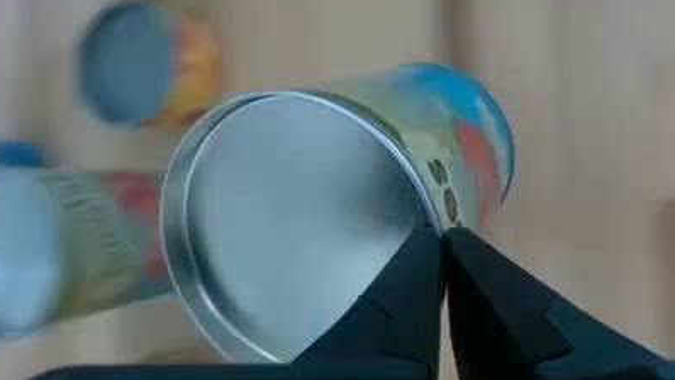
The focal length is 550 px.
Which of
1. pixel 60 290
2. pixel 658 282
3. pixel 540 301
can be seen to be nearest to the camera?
pixel 540 301

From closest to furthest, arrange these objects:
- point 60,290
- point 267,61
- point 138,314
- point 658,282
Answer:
point 60,290
point 658,282
point 267,61
point 138,314

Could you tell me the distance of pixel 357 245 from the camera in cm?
12.6

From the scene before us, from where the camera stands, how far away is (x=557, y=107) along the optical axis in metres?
0.274

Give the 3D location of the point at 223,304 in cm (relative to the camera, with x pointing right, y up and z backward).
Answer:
(-2.7, -2.7, -13.8)

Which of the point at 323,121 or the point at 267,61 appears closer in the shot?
the point at 323,121

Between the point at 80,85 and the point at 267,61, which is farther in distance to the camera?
the point at 267,61

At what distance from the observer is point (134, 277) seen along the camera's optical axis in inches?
9.89

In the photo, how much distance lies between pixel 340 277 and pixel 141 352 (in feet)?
0.960

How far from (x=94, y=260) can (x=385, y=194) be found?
0.152 m

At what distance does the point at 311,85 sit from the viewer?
1.069ft

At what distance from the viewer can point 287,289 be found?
0.133 metres

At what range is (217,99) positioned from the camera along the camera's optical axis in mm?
320

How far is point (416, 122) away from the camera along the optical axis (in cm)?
12.1

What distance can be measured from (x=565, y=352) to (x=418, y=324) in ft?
0.057

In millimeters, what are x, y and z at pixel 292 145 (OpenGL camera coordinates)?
(-10, 10, -125)

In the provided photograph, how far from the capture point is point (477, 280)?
0.081 meters

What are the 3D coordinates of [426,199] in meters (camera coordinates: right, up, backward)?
(0.018, -0.002, -0.108)

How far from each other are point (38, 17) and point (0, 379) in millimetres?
263

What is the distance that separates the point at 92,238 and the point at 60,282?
2.0 cm

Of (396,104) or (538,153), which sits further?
(538,153)

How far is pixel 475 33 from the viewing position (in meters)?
0.289

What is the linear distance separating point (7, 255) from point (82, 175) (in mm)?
42
